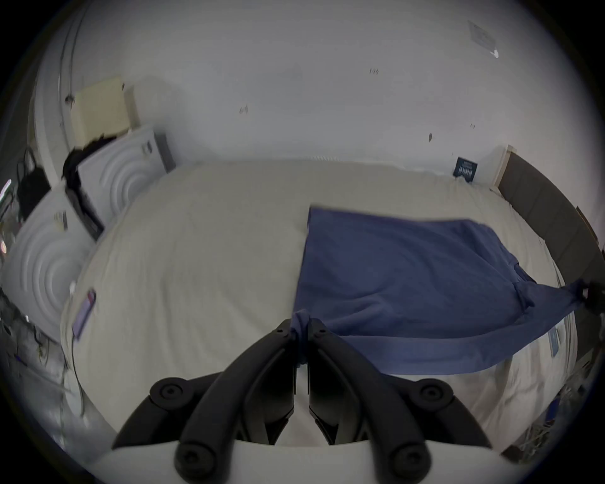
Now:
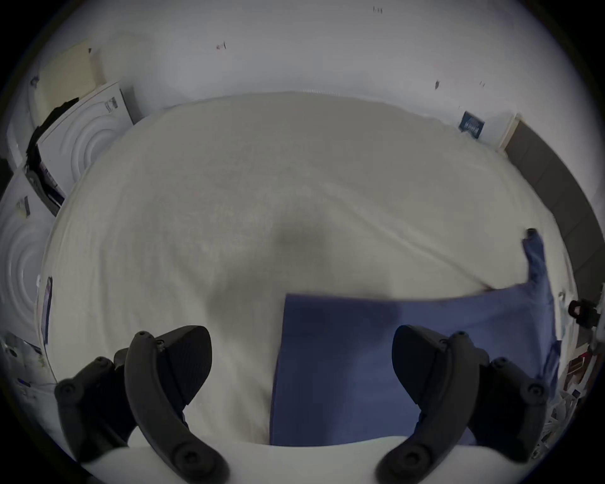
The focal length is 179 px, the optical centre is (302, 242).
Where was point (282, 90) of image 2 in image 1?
[296, 182]
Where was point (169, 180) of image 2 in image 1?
[229, 238]
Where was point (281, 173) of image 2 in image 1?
[293, 247]
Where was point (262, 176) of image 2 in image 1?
[284, 247]
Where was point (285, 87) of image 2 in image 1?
[298, 178]
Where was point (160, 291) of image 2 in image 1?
[228, 295]
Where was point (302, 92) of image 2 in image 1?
[308, 186]
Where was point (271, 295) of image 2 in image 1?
[285, 299]
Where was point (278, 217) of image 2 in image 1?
[290, 268]
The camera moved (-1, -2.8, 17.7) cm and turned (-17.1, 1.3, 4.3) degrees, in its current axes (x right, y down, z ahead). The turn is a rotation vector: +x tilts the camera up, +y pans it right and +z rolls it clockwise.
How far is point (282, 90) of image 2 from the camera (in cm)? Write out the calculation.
Match in image 1: (296, 182)
Lens distortion: too large to triangulate
Depth by eye ~ 26.4 cm
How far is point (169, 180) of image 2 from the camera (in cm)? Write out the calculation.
Match in image 1: (229, 238)
Lens distortion: too large to triangulate
Depth by eye ~ 16.7 cm
